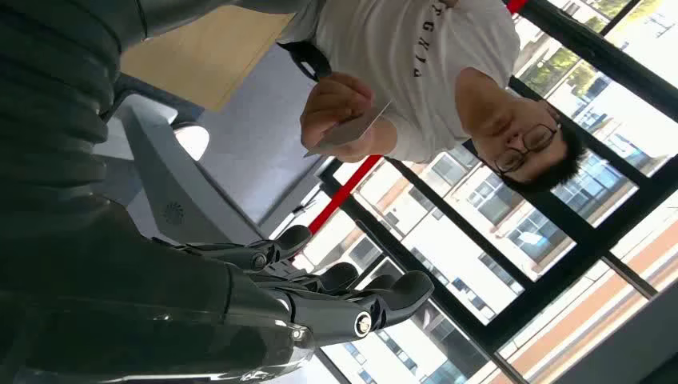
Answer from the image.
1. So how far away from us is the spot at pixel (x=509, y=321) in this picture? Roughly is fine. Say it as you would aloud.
ten feet
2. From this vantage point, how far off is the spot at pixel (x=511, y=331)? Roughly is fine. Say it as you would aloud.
ten feet
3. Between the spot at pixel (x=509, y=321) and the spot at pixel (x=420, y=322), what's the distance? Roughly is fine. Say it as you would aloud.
three feet
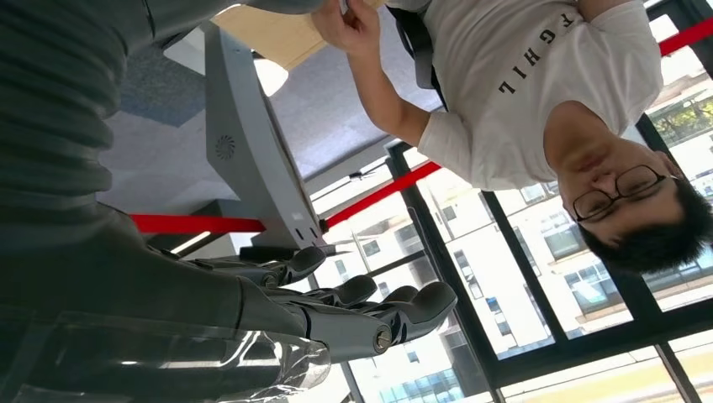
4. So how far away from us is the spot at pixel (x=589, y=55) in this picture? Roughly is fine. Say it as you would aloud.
two feet
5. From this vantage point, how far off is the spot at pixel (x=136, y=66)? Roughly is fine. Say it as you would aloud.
five feet
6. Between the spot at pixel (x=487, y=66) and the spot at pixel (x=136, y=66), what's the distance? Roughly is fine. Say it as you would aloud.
five feet
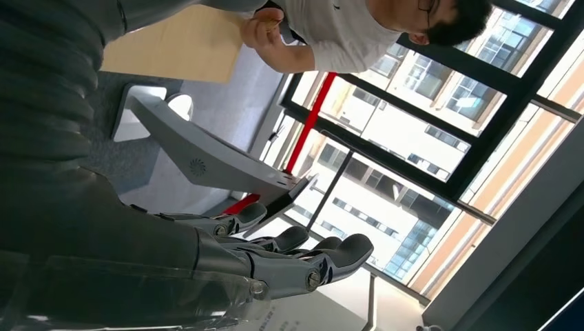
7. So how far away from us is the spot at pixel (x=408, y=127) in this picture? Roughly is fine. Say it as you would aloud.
twelve feet
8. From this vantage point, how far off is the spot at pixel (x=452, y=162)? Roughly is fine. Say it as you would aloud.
eleven feet
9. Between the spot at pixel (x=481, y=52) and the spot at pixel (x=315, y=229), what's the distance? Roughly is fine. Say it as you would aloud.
ten feet
